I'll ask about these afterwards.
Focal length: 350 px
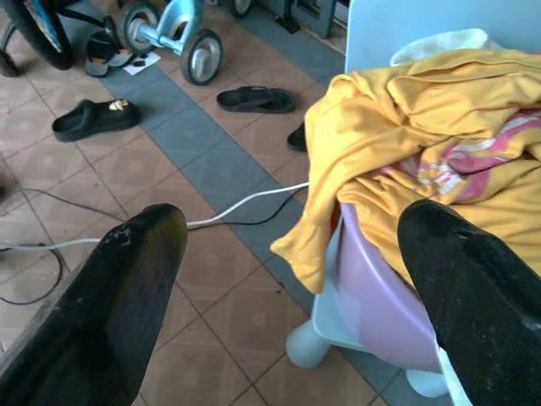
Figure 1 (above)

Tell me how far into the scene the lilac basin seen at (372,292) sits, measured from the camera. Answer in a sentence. The scene depth at the lilac basin seen at (372,292) is 26.9 centimetres.
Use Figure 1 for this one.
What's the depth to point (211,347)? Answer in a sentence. Along the camera's viewing axis, point (211,347) is 82.3 centimetres out.
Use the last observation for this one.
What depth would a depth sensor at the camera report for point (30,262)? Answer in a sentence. The distance between the lens and point (30,262) is 91.8 centimetres.
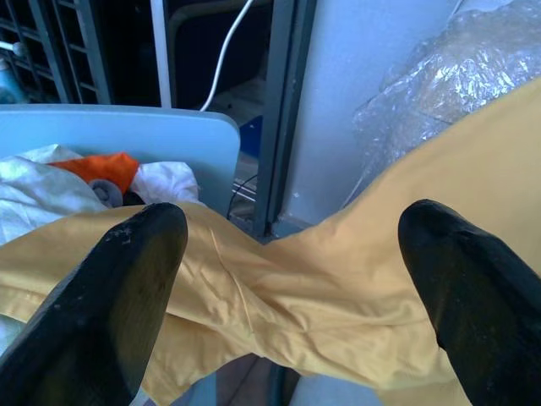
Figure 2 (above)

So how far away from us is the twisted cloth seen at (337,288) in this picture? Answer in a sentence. Measured from the camera, the twisted cloth seen at (337,288) is 28.4 centimetres away.
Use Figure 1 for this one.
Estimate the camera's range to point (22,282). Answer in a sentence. Point (22,282) sits 89.3 centimetres from the camera.
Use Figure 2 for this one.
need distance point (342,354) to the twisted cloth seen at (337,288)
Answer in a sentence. The segment joining point (342,354) and the twisted cloth seen at (337,288) has a length of 5.1 centimetres.
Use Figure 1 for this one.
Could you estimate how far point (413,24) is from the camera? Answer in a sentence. In camera coordinates, point (413,24) has a depth of 37.6 centimetres.
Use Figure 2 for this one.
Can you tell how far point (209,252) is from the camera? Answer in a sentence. Seen from the camera, point (209,252) lies at a depth of 29.7 centimetres.
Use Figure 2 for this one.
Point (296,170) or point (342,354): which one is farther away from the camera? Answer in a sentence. Between point (296,170) and point (342,354), the one lying at greater depth is point (296,170).
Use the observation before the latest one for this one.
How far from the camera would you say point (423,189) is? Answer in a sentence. Point (423,189) sits 24.4 centimetres from the camera.
